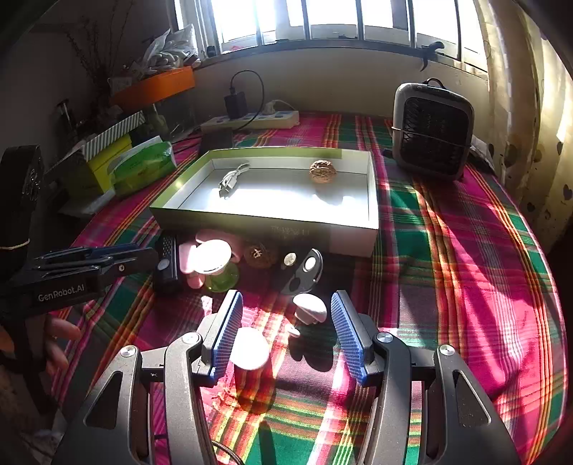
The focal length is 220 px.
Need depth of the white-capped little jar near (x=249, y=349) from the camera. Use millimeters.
130
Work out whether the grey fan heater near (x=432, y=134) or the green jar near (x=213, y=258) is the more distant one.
grey fan heater
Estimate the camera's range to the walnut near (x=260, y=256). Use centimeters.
17.3
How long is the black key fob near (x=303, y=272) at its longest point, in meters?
0.037
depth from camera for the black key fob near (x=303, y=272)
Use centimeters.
15.9
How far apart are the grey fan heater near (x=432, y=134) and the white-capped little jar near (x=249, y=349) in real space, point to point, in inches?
12.5
